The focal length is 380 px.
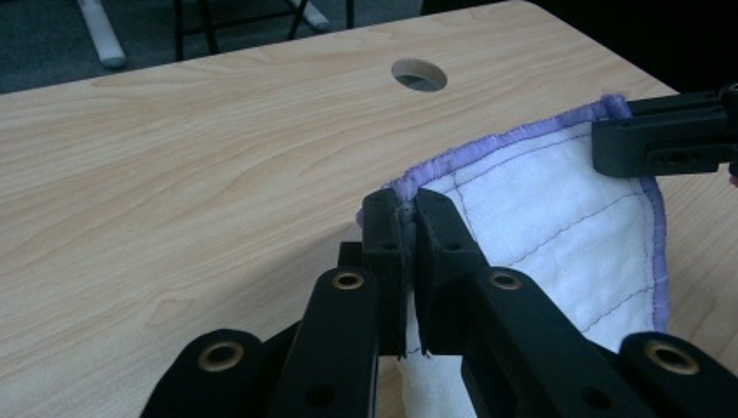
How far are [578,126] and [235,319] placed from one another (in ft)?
0.56

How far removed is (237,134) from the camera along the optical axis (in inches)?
9.89

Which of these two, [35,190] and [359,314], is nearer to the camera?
[359,314]

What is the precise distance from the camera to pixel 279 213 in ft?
0.71

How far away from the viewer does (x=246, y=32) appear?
4.487 feet

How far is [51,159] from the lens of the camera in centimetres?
21.6

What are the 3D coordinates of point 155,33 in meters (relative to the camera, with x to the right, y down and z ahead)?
(-0.760, -0.625, 1.335)

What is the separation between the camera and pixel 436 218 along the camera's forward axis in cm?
8.8

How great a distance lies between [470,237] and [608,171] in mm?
97

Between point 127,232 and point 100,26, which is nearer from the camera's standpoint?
point 127,232

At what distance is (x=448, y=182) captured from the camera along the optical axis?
10.7 cm

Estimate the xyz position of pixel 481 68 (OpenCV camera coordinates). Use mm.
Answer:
(105, -131, 352)

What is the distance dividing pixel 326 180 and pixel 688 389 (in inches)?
8.07

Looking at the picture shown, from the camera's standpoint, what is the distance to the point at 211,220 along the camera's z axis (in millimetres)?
208

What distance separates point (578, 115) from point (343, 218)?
130 millimetres

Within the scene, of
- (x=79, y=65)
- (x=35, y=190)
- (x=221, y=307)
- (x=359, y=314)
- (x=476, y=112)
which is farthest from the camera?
(x=79, y=65)

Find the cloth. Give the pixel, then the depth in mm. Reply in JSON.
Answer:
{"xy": [547, 199], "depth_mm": 127}

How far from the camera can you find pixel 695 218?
27.1 centimetres
